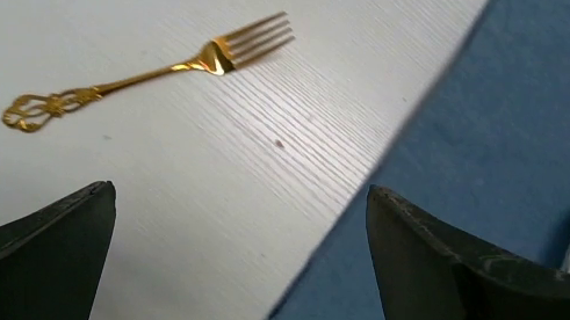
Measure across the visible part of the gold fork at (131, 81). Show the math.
Real span ≈ 20.9 cm
Edges: (4, 123), (291, 30)
Apparent span = √((291 − 4)² + (123 − 30)²) = 302 px
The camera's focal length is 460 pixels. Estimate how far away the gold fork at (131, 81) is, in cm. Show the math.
Distance from the camera = focal length × real span ÷ apparent span = 460 × 20.9 ÷ 302 = 31.8 cm
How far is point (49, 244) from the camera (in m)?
0.105
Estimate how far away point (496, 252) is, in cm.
9.0
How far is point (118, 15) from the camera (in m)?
0.319
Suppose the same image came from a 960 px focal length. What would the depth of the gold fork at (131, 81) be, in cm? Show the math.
Distance from the camera = focal length × real span ÷ apparent span = 960 × 20.9 ÷ 302 = 66.4 cm
